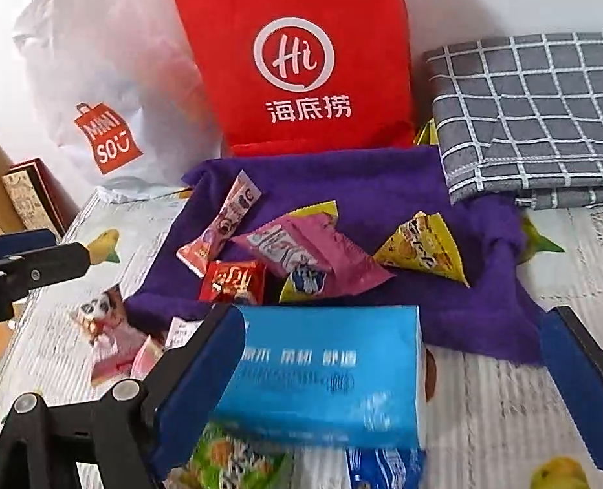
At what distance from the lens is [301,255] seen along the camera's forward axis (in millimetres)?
304

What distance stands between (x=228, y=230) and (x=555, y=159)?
1.125 feet

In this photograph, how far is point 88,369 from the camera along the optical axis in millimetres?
364

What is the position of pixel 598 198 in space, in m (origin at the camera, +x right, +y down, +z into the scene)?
(0.289, -0.040, 0.311)

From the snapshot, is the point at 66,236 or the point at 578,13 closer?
the point at 578,13

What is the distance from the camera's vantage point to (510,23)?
38.6cm

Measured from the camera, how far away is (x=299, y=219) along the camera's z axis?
0.328m

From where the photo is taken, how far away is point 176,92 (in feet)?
1.467

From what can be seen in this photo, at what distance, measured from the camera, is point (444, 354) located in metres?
0.284

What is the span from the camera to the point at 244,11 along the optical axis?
0.339m

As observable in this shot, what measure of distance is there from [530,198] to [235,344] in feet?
1.101

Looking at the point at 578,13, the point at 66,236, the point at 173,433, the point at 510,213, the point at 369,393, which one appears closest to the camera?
the point at 173,433

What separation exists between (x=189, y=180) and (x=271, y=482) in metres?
0.361

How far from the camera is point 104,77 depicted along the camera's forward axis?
38.6cm

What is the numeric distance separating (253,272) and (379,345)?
0.156 m

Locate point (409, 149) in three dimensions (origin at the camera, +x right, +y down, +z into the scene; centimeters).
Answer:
(11.5, -10.2, 40.9)

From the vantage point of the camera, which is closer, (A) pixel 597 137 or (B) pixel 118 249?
(A) pixel 597 137

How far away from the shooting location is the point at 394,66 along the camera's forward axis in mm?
357

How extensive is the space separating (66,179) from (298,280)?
0.738m

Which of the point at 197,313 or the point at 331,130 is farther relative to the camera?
the point at 331,130

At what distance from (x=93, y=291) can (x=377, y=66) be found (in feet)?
1.357

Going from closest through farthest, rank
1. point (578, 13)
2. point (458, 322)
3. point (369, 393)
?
point (369, 393)
point (458, 322)
point (578, 13)

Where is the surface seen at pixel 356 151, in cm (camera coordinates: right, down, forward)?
(6.0, -10.2, 42.8)
